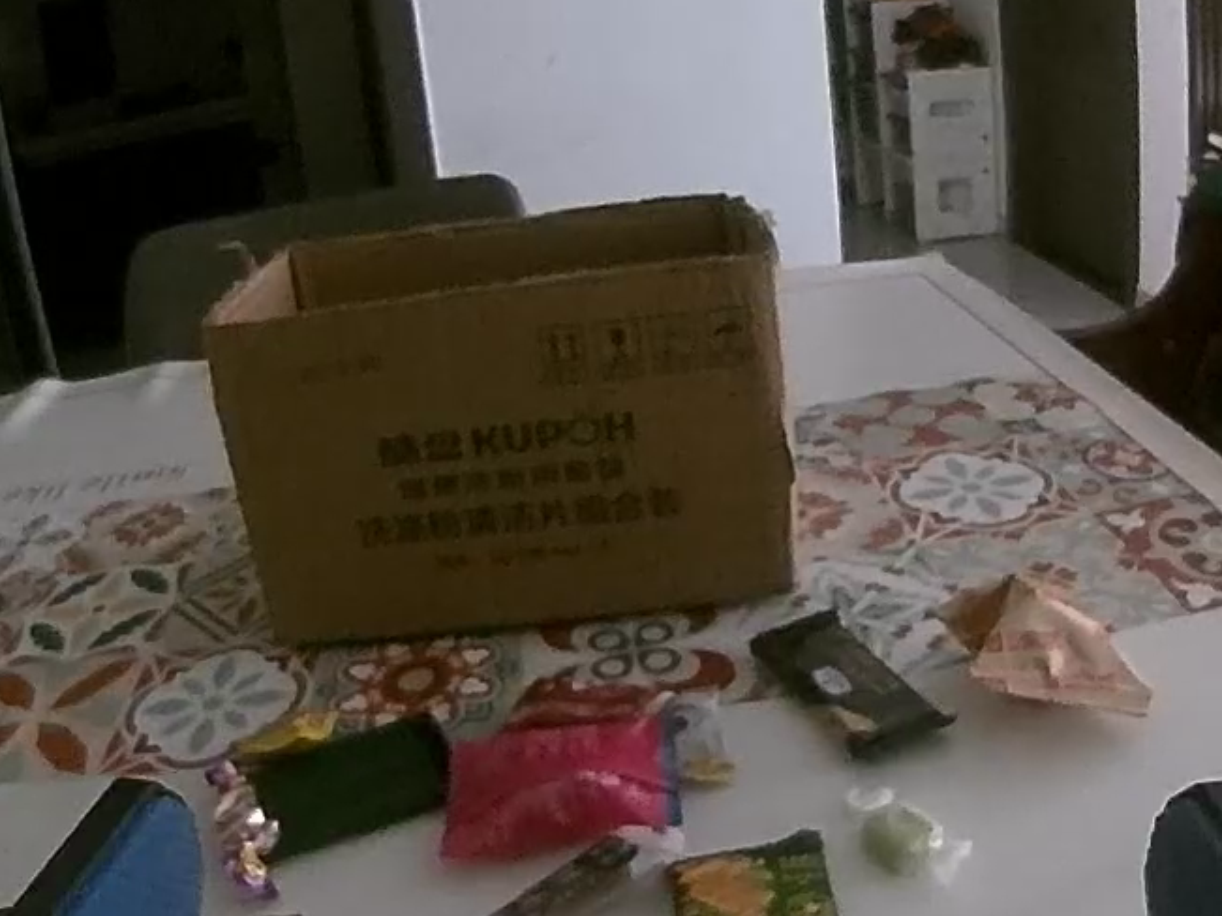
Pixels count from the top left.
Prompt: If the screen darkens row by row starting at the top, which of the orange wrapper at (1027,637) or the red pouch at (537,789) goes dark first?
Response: the orange wrapper

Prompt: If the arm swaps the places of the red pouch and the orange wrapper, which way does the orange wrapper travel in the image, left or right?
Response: left

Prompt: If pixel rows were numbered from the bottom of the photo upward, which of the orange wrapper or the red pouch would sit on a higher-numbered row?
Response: the orange wrapper

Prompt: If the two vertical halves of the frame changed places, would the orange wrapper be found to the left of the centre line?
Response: yes

